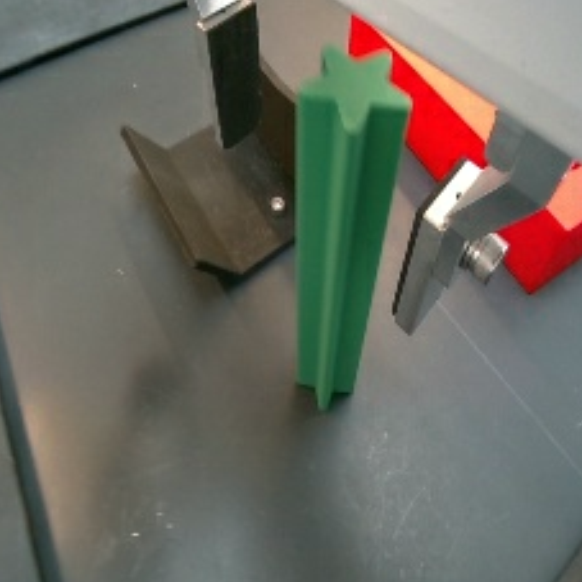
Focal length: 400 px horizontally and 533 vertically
Input: Which one is closer to the lens, point (x=139, y=534) or point (x=85, y=52), in this image?
Output: point (x=139, y=534)
Input: Work out how much farther point (x=478, y=116) lies from the camera than point (x=311, y=347) does. (in m) Number only.
Output: 0.062
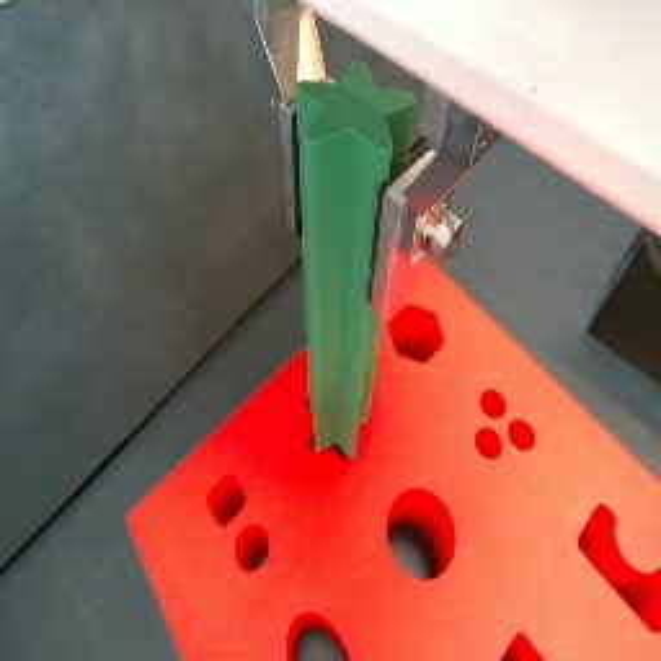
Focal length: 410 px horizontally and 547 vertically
Input: Which one is closer to the lens, point (x=450, y=447) or point (x=249, y=349), in this image?
Output: point (x=450, y=447)
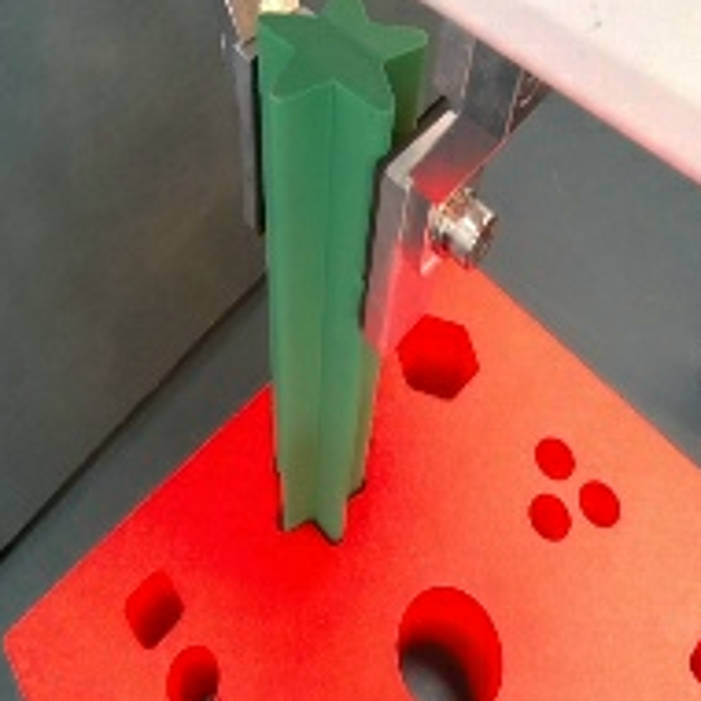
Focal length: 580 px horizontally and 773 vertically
Input: Which one is closer to the lens, point (x=492, y=426) or point (x=167, y=178), in this image?
Output: point (x=492, y=426)
